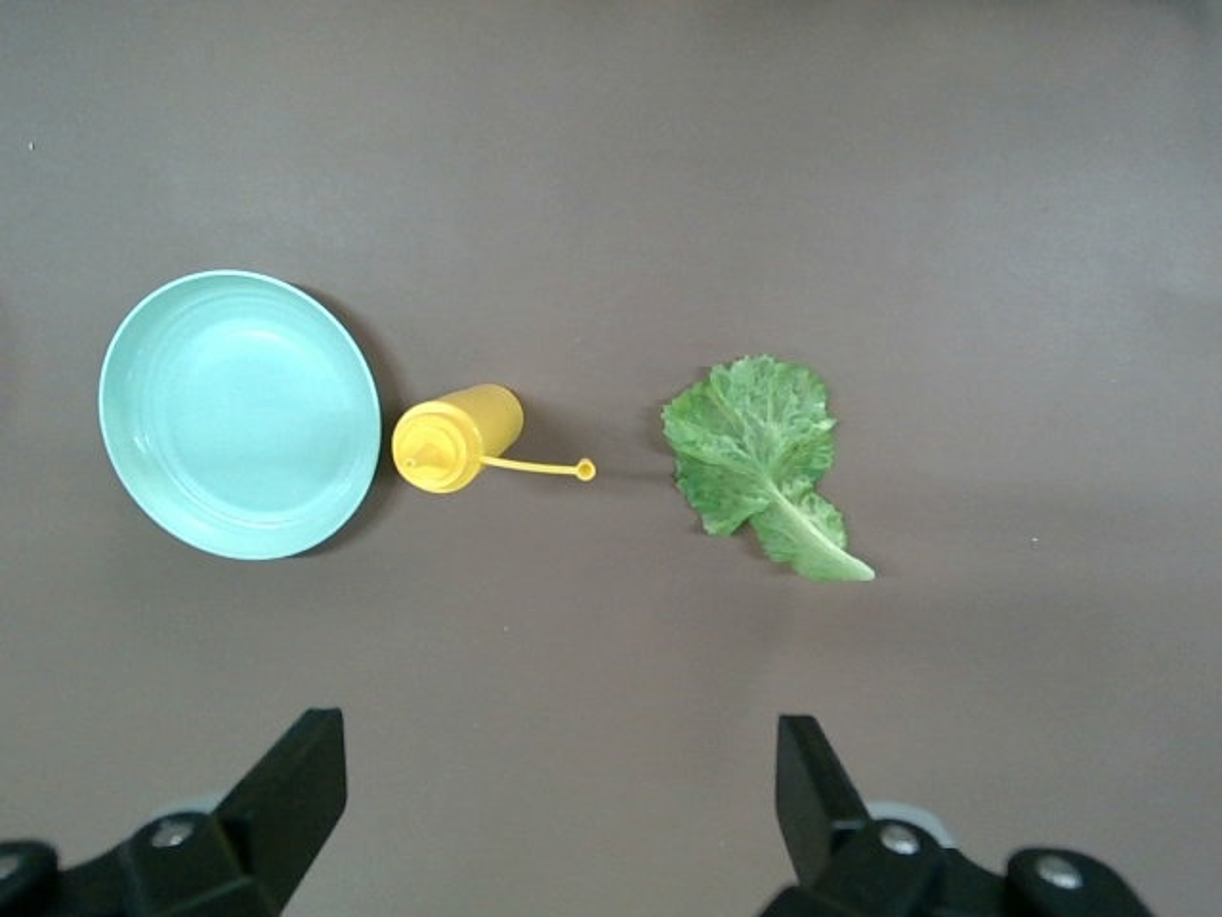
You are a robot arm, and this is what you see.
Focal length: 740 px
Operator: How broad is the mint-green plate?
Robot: I'd say 19.6 centimetres.
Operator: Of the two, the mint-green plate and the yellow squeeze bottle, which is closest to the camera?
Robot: the yellow squeeze bottle
